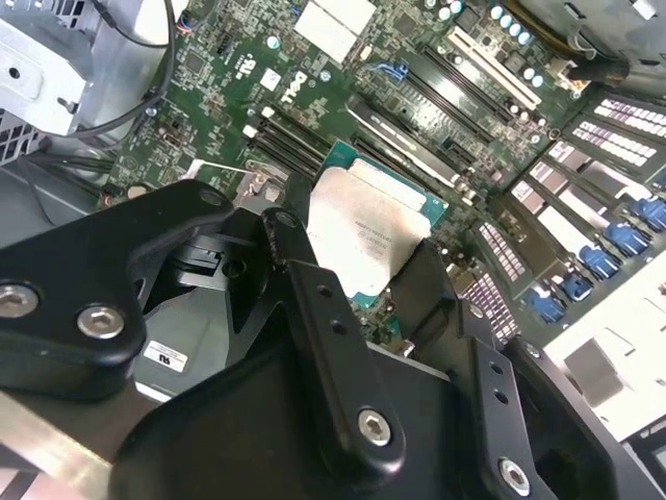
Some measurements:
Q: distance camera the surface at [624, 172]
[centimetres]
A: 25.5
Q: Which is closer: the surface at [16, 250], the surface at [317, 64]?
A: surface at [16, 250]
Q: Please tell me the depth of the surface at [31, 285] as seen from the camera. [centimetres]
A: 6.1
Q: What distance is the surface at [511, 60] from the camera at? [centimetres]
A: 30.1
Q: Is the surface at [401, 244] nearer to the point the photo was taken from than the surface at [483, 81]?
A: yes
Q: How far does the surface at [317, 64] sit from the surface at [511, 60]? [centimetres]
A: 14.3
